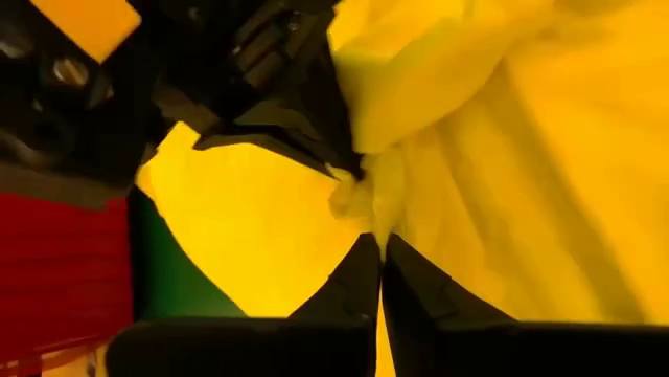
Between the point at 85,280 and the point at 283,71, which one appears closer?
the point at 283,71

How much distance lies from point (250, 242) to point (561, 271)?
227 millimetres

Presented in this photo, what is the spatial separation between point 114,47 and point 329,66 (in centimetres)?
8.3

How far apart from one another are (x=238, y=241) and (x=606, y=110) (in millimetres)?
271

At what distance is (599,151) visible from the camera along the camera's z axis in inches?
5.42

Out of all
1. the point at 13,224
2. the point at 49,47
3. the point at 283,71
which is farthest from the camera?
the point at 13,224

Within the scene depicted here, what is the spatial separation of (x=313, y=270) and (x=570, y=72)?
187 millimetres

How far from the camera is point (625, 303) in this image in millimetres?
130

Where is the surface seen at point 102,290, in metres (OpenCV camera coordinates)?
(-0.296, 0.124, 0.423)

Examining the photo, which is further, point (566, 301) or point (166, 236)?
point (166, 236)

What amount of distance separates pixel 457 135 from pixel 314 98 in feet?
0.277

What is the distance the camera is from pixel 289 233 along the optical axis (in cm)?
26.0

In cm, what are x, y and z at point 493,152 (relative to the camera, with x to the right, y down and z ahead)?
(7.7, -1.9, 16.6)

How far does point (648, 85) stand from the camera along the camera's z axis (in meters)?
0.129

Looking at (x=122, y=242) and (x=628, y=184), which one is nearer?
(x=628, y=184)

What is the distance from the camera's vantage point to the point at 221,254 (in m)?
0.320

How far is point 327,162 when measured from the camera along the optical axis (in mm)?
165

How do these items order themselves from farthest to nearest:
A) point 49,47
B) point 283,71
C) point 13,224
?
point 13,224, point 283,71, point 49,47

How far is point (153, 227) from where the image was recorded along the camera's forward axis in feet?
1.519

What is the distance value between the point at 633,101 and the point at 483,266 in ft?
0.303

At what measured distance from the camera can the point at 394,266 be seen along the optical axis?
0.081 metres

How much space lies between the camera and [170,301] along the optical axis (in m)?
0.413

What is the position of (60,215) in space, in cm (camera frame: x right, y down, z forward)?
(-35.1, 2.9, 42.4)
